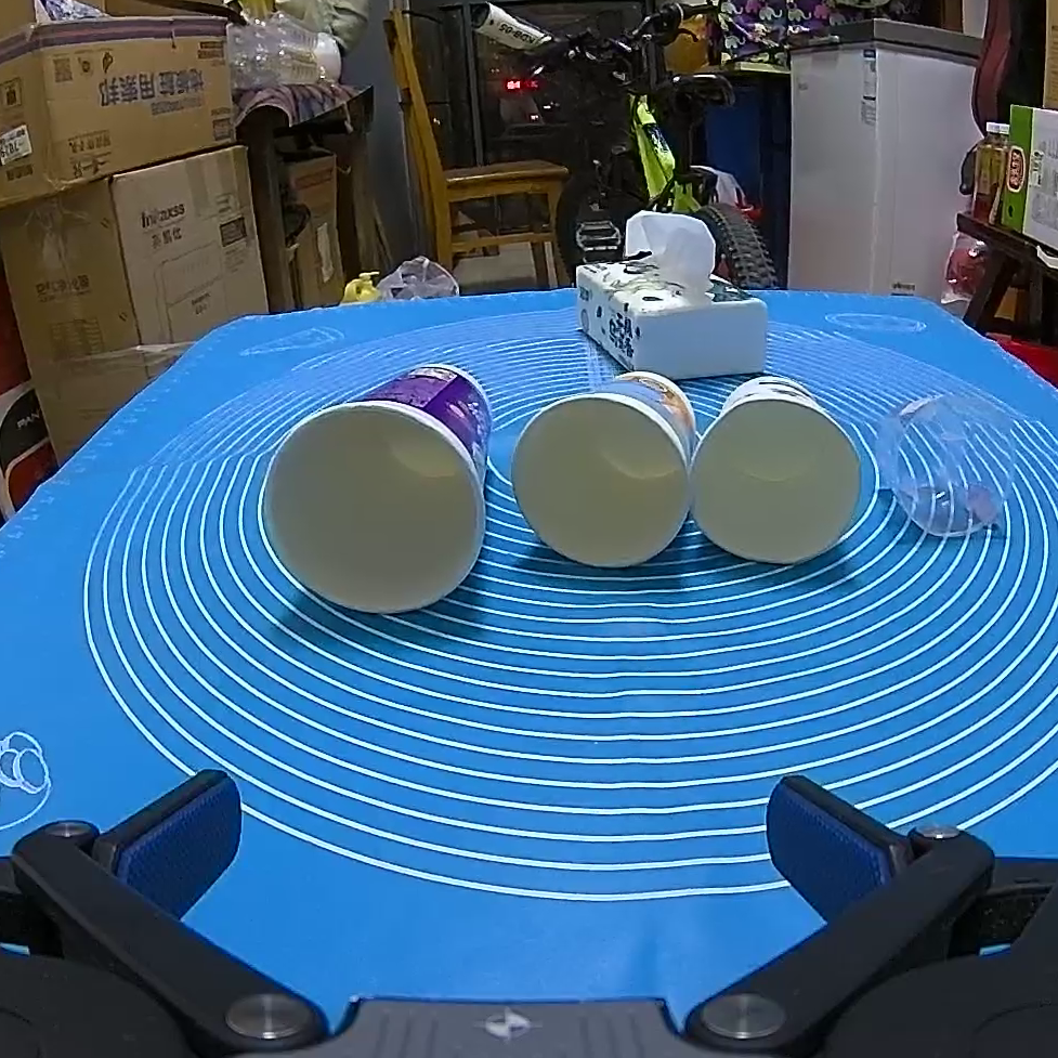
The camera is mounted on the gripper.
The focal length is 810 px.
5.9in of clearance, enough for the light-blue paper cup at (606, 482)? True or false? True
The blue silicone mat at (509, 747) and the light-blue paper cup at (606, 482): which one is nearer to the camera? Closer: the blue silicone mat
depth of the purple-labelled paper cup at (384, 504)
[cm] 28.0cm.
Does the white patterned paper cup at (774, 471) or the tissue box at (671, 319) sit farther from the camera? The tissue box, I'd say.
